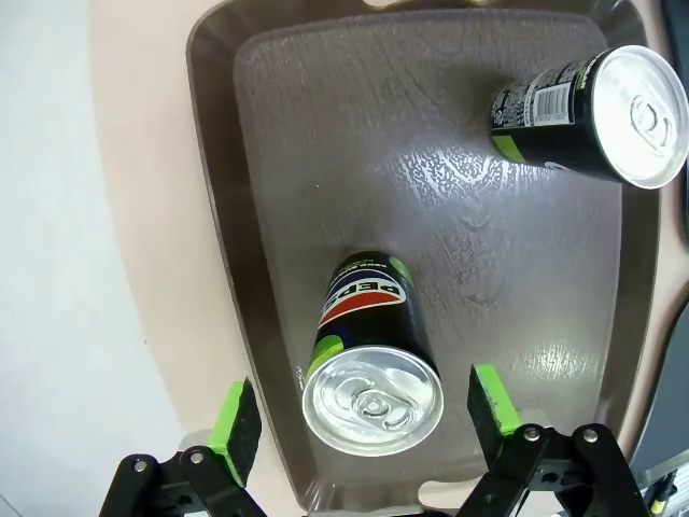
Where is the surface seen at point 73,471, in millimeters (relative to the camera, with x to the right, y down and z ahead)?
(-340, 261, 355)

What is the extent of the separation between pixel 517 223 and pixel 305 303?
0.146 metres

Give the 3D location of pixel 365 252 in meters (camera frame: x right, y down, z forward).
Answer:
(0.013, -0.007, 0.236)

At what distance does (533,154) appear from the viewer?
16.9cm

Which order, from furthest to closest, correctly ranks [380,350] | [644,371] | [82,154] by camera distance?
[644,371], [82,154], [380,350]

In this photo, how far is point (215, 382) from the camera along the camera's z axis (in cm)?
27.8

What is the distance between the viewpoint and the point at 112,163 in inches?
9.01

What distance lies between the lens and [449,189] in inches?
8.91

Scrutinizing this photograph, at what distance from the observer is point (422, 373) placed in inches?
5.22

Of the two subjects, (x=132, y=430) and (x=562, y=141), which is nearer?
(x=562, y=141)

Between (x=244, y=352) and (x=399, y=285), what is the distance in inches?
5.37

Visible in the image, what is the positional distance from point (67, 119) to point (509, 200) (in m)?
0.312

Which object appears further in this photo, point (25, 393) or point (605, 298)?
point (25, 393)

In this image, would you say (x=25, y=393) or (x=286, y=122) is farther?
(x=25, y=393)

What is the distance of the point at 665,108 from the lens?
97 millimetres

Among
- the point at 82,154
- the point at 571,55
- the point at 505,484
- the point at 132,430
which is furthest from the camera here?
the point at 132,430

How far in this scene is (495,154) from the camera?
21.9cm

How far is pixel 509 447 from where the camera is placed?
3.46 inches

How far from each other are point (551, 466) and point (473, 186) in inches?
6.93

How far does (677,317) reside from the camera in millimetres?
248

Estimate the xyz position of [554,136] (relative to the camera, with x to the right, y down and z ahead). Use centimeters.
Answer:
(8.4, -5.1, 13.4)

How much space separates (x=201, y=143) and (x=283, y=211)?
0.211ft

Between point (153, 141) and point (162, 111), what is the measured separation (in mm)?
20
